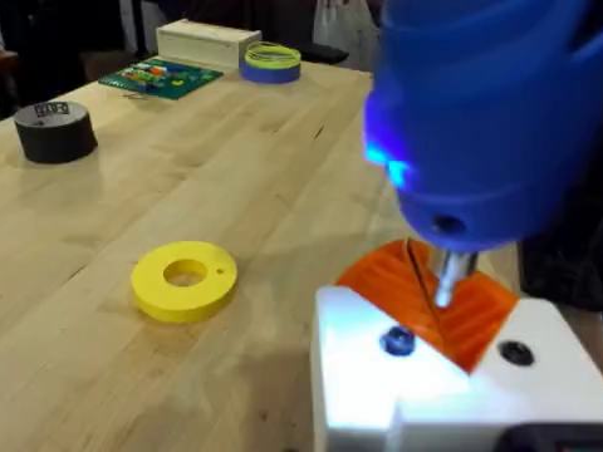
What's the depth to the surface at (15, 241) (m)? No need to be exact. -> 0.43
What's the depth to the surface at (259, 206) (m)? No need to be exact. -> 0.51
What's the depth to the surface at (228, 350) (m)? No need to be exact. -> 0.35
What's the depth to the surface at (550, 250) (m)? No need to be exact. -> 0.45
What's the depth to the surface at (111, 388) (m)? No need to be exact. -> 0.31
What's the depth to the surface at (201, 320) (m)? No need to be exact. -> 0.37
